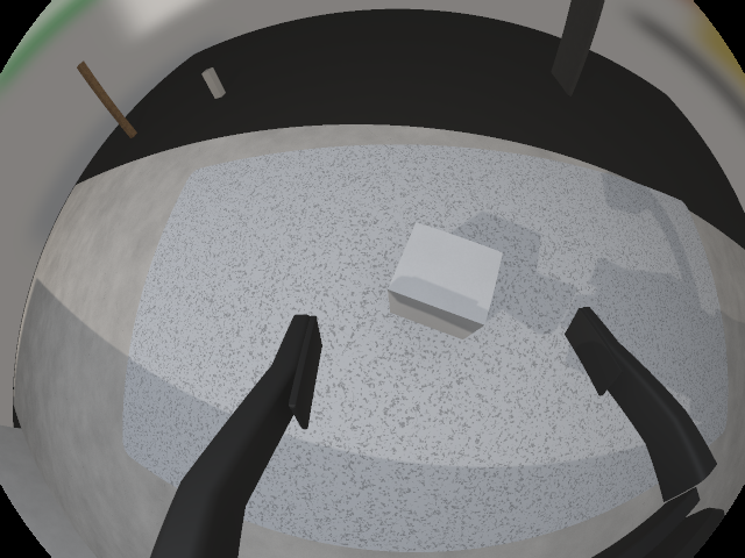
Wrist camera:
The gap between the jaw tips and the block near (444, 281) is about 3 centimetres.
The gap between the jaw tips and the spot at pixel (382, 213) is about 11 centimetres.
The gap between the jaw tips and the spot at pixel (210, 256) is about 19 centimetres.
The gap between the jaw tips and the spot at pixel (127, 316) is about 27 centimetres.
